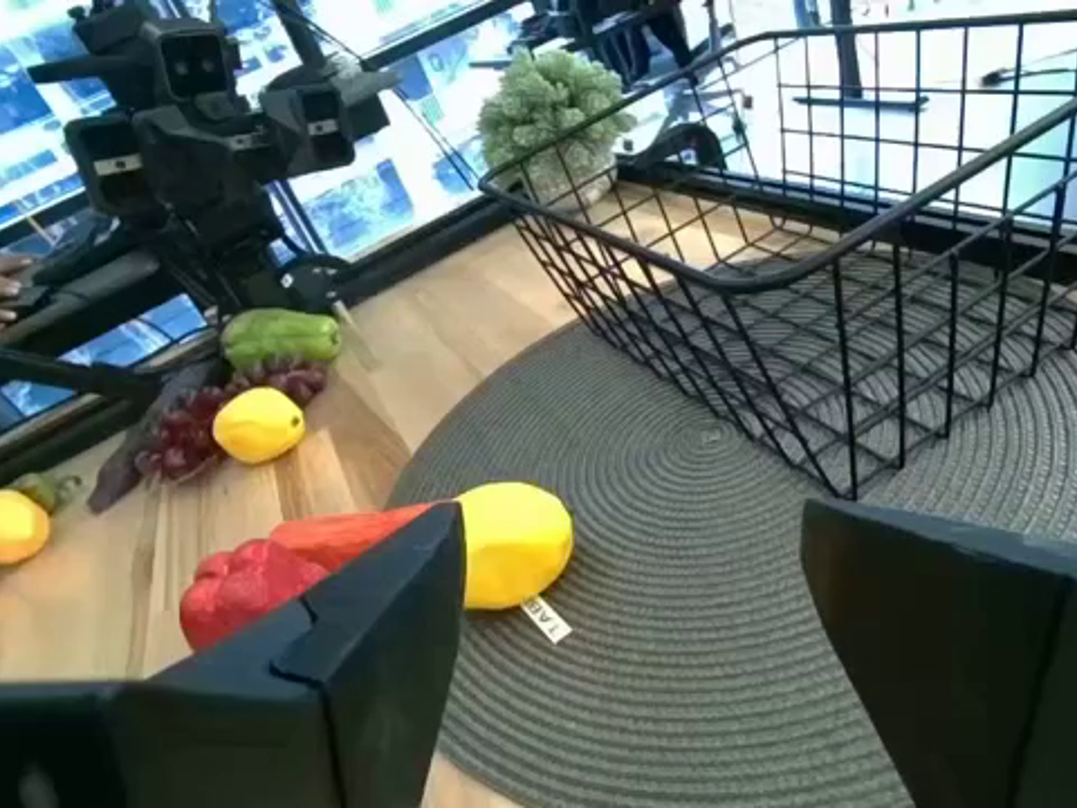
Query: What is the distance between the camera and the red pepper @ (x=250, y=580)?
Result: Approx. 29.6 centimetres.
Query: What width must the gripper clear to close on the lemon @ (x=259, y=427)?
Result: Approx. 5.6 centimetres.
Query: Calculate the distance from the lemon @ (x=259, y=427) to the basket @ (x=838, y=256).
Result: Approx. 41.7 centimetres.
